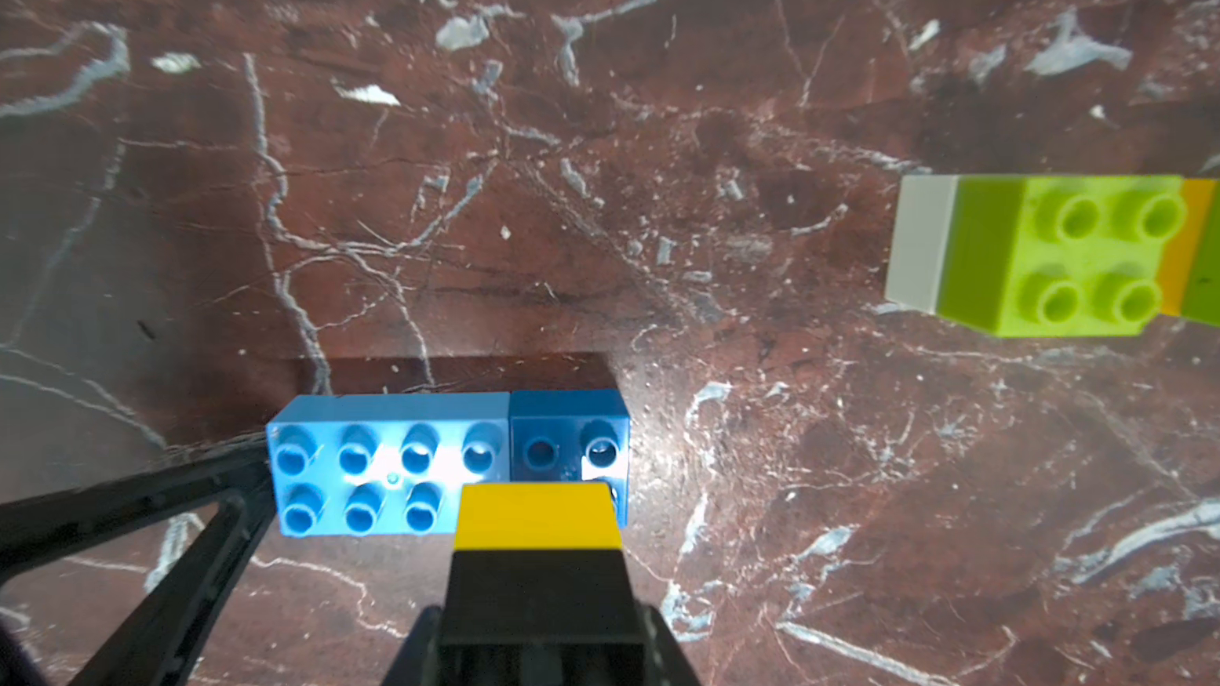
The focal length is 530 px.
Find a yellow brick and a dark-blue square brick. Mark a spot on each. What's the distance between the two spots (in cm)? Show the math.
Yellow brick: pixel (538, 514), depth: about 10.8 cm
Dark-blue square brick: pixel (566, 437), depth: about 14.0 cm
Difference in the image plane: about 1.1 cm
Depth difference = 14.0 - 10.8 = 3.2 cm
Straight-line distance = sqrt(difference in the image plane^2 + depth difference^2) = sqrt(1.1^2 + 3.2^2) = 3.4 cm
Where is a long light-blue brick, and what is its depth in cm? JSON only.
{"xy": [383, 462], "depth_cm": 14.1}
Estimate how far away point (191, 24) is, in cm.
13.3
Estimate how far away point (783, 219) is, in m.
0.146
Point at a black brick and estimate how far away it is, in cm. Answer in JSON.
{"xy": [540, 592], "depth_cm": 9.1}
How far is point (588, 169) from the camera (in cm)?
14.2
